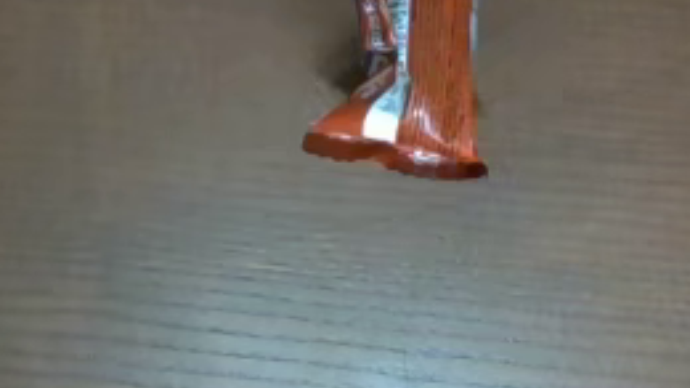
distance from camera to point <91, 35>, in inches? Approx. 10.8in
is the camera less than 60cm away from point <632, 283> Yes
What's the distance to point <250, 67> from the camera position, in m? Approx. 0.272m
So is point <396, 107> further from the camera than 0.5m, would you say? No
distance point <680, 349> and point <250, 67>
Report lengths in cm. Approx. 16.5cm
